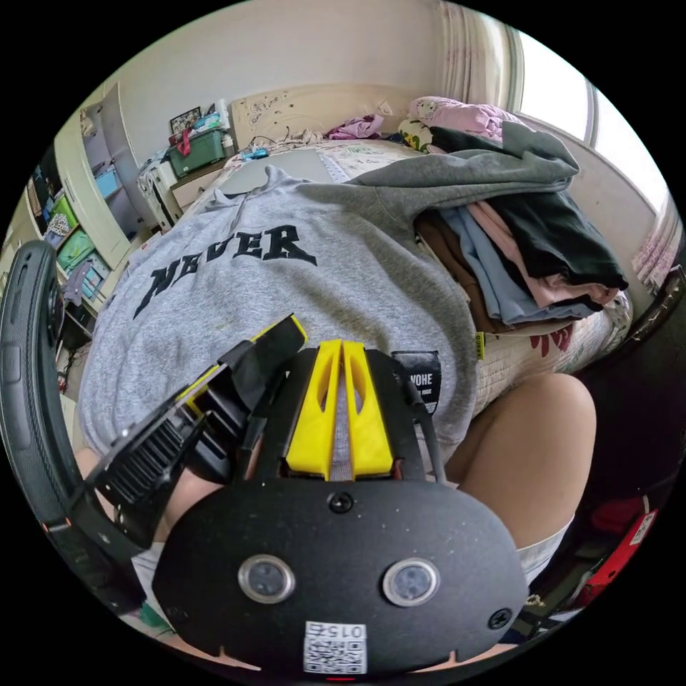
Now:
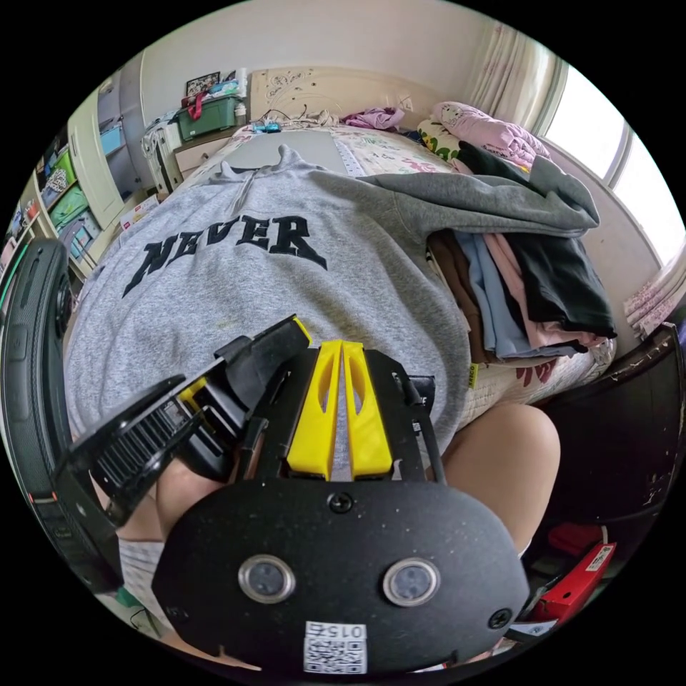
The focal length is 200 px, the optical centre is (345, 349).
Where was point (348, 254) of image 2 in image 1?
[337, 250]
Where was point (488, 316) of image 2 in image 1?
[486, 282]
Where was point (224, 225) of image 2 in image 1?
[221, 243]
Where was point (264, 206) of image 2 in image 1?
[257, 222]
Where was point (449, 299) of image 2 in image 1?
[442, 272]
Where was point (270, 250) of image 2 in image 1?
[263, 258]
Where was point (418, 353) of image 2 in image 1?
[416, 329]
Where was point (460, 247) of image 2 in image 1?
[447, 224]
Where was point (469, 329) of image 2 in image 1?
[468, 298]
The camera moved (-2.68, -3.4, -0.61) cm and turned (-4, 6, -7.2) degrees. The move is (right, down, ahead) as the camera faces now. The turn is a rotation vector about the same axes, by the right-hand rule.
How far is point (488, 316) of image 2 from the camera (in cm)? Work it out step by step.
In image 1: (486, 282)
Lens distortion: too large to triangulate
Estimated depth: about 23.7 cm
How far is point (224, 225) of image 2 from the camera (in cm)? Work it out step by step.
In image 1: (221, 243)
Lens distortion: too large to triangulate
Estimated depth: about 28.2 cm
